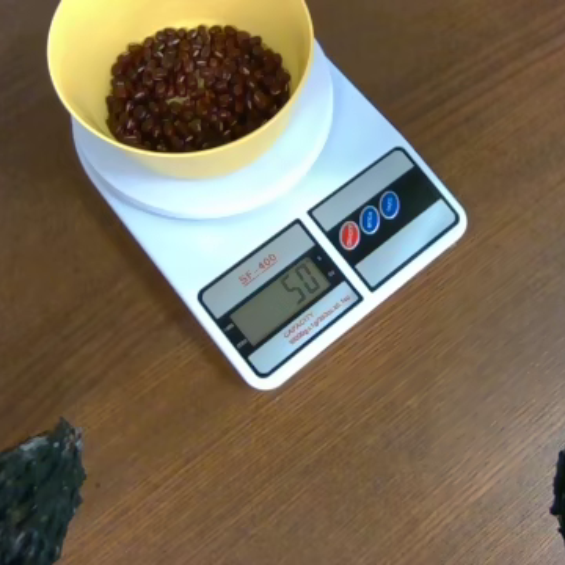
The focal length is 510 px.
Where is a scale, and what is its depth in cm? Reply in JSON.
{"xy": [178, 198], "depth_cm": 26.2}
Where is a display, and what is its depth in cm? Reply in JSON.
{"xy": [280, 298], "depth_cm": 26.7}
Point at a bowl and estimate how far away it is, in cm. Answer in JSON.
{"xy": [201, 157], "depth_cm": 21.8}
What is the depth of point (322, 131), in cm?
27.9
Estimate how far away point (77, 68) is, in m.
0.239
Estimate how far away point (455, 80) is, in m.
0.331
